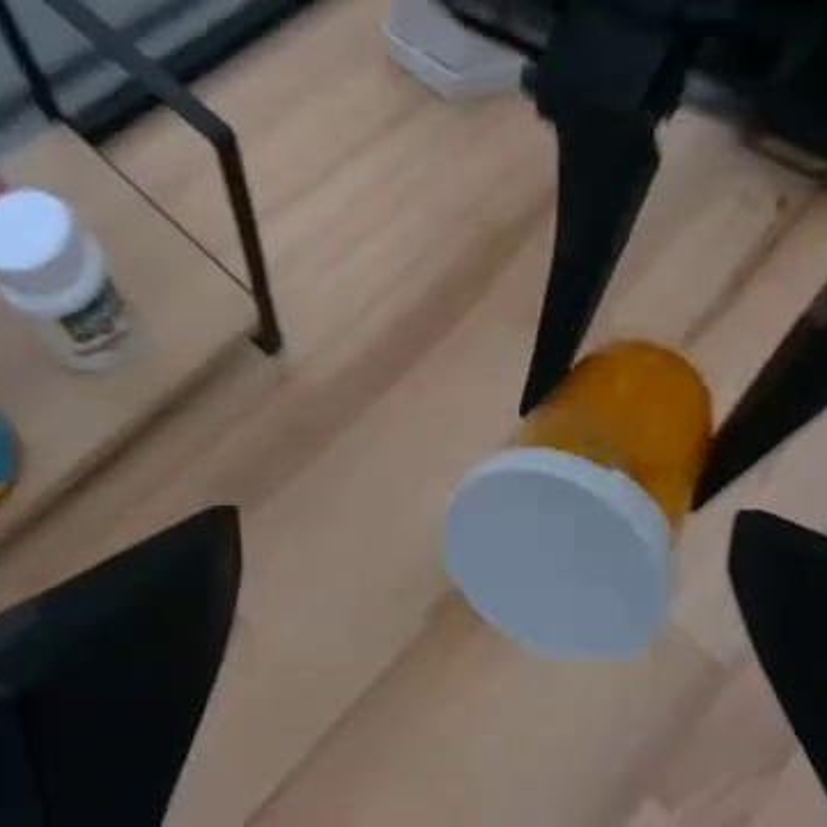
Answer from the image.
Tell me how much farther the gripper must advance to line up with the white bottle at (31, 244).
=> 23.2 centimeters
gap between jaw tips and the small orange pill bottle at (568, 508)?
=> 2.6 centimeters
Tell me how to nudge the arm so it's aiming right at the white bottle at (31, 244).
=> left 18.6 centimeters, up 1.8 centimeters
